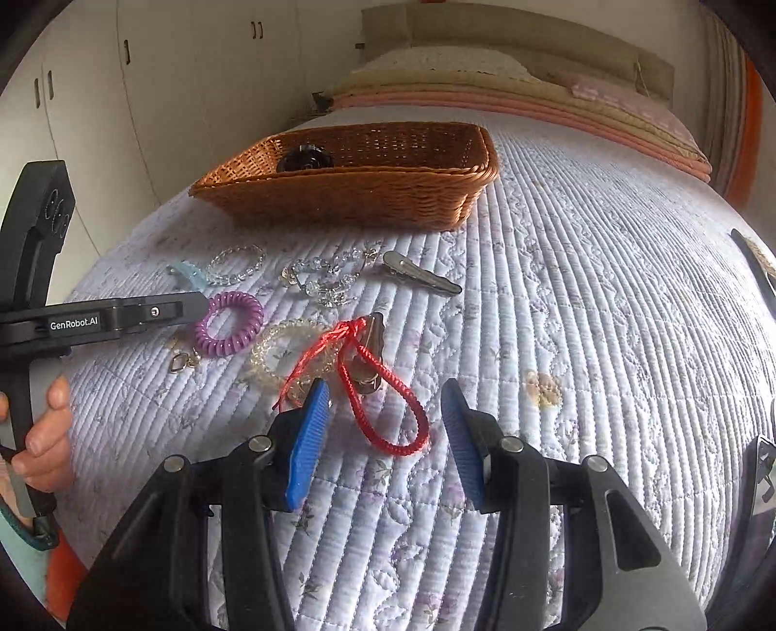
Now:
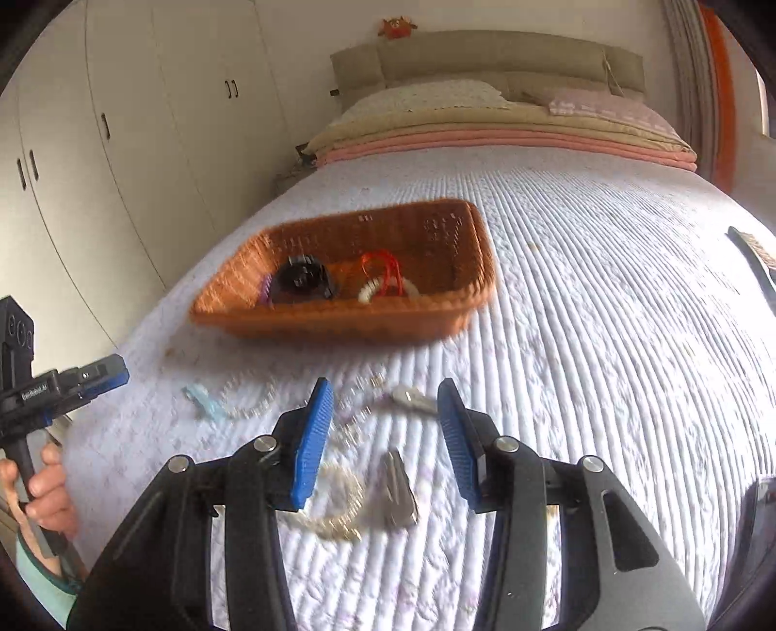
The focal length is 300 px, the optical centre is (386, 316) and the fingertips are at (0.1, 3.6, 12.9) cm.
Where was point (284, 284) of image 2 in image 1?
[290, 168]
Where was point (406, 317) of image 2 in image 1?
[407, 192]
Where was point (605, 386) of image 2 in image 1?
[604, 296]
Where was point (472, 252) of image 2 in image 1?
[479, 151]
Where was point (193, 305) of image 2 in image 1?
[195, 184]
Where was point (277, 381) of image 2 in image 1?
[266, 255]
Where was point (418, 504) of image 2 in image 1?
[399, 367]
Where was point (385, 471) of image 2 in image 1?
[365, 331]
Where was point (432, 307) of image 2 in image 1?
[435, 176]
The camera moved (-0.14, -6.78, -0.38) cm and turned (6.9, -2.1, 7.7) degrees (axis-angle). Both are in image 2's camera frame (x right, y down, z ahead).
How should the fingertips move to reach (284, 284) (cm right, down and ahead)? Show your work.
Same point in image 1: (290, 168)
Lens distortion: too large to triangulate
Depth by eye ≈ 27.7 cm
Right of the camera ≈ -9.9 cm
Down from the camera ≈ -3.1 cm
Offset = (right, down, depth) - fingertips = (-9.9, -3.1, 27.7) - (0.1, 3.6, 12.9) = (-10.0, -6.7, 14.8) cm
If I closed now, would that point be between the fingertips? no
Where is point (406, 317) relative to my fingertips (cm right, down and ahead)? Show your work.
Same point in image 1: (407, 192)
Lens distortion: too large to triangulate
Depth by eye ≈ 19.3 cm
Right of the camera = (x - centre x) · depth / focal length = (406 - 386) · 19.3 / 300 = 1.3 cm
Down from the camera = (y - centre y) · depth / focal length = (317 - 316) · 19.3 / 300 = 0.1 cm
Offset = (right, down, depth) - fingertips = (1.3, 0.1, 19.3) - (0.1, 3.6, 12.9) = (1.2, -3.5, 6.4) cm
If I closed now, would that point be between the fingertips? no
